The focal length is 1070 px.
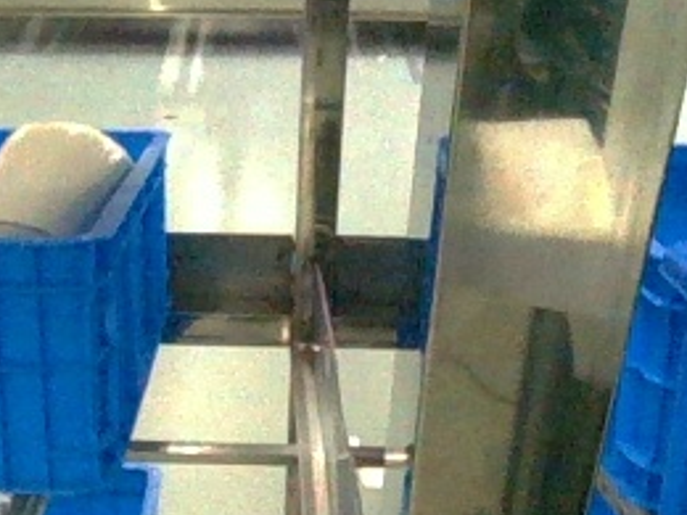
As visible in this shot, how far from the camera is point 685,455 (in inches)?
22.81

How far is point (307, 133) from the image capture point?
970 millimetres

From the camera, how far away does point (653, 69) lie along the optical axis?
0.586ft

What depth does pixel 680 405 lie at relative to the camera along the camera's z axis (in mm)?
586

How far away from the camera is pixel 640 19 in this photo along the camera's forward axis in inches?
6.87

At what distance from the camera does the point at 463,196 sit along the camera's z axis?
18.9 cm
